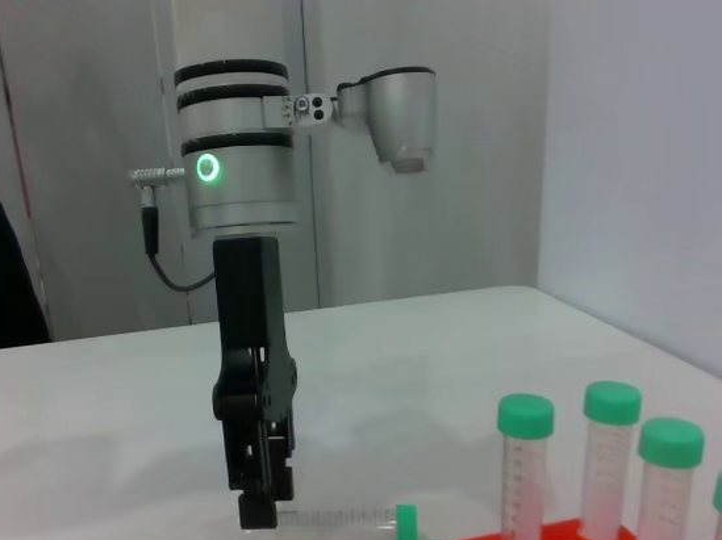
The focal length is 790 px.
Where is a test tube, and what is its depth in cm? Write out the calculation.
Location: (613, 404)
Endpoints: (590, 538), (616, 383)
Span in pixels = √((616 − 590)² + (538 − 383)²) = 157 px
True span ≈ 6.7 cm
Depth = focal length × true span ÷ span in pixels = 790 × 6.7 ÷ 157 = 33.7 cm
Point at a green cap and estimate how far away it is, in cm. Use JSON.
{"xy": [672, 440], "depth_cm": 28.5}
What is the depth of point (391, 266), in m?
1.456
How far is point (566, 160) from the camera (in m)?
0.819
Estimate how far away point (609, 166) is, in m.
0.753
